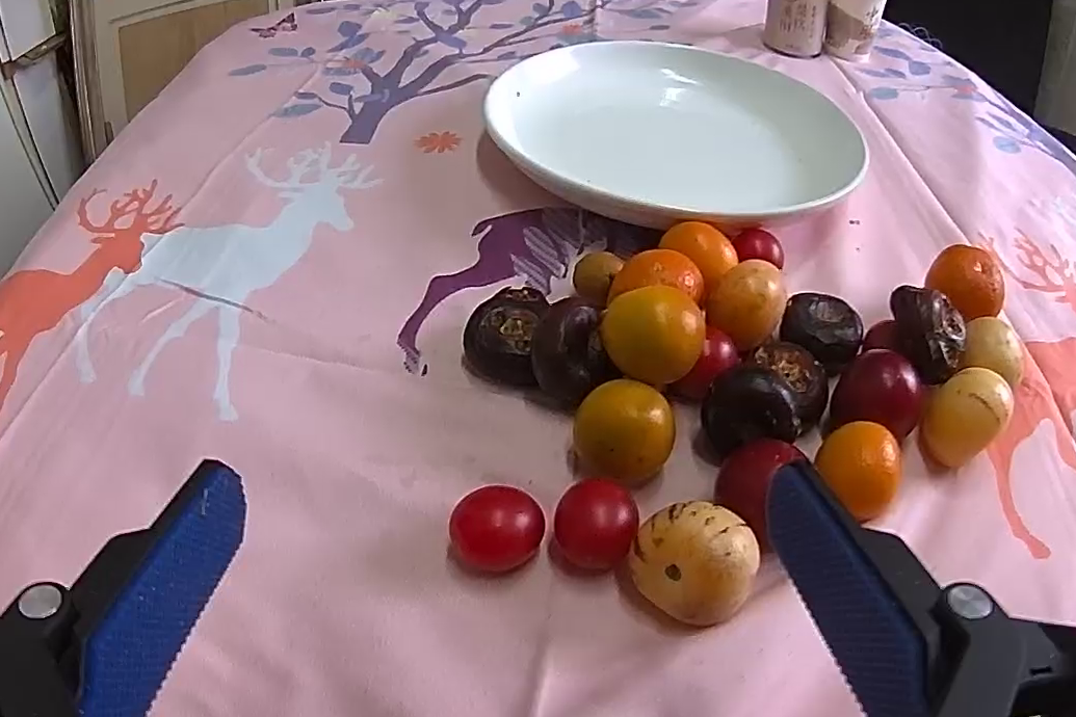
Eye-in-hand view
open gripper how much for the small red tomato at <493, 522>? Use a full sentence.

Side to side, the width of the small red tomato at <493, 522> is about 31 millimetres.

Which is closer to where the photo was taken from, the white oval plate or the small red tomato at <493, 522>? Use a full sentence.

Comparing the white oval plate with the small red tomato at <493, 522>, the nearer to the camera is the small red tomato.

